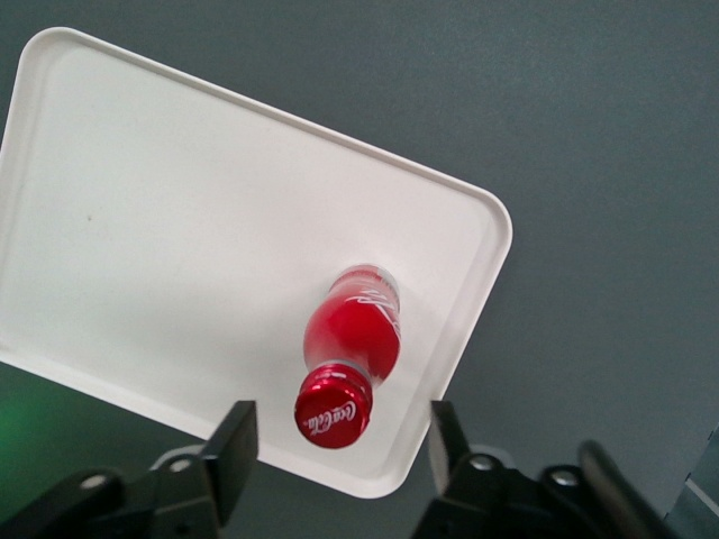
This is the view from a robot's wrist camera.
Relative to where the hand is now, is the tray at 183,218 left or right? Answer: Left.
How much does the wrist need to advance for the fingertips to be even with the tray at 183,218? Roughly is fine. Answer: ~18 cm.
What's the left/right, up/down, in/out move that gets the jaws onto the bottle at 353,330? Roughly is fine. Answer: Right by 0 cm, up by 2 cm, forward by 5 cm.
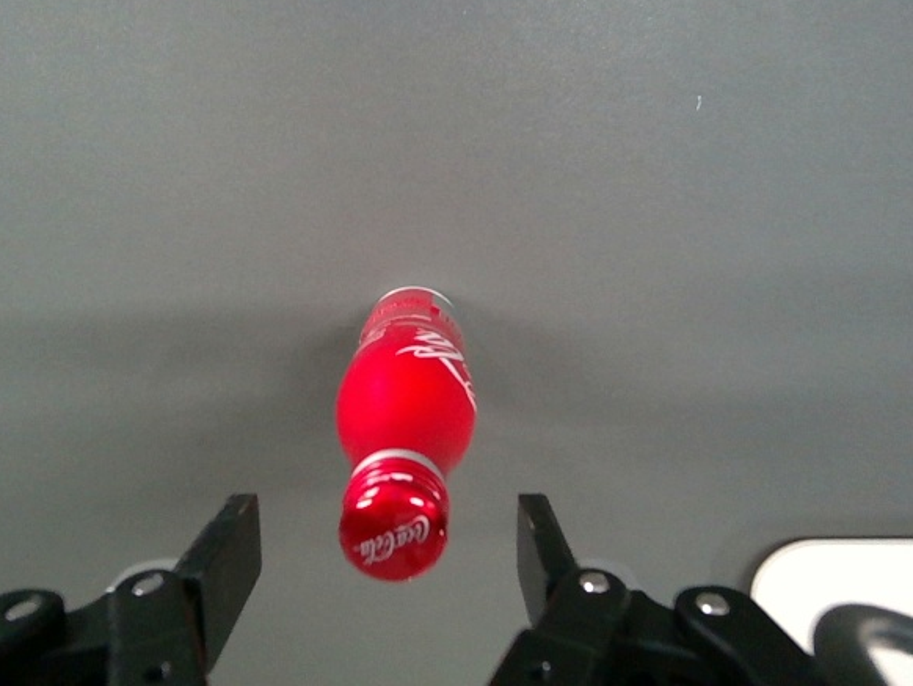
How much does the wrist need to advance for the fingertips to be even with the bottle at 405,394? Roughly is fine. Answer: ~3 cm.
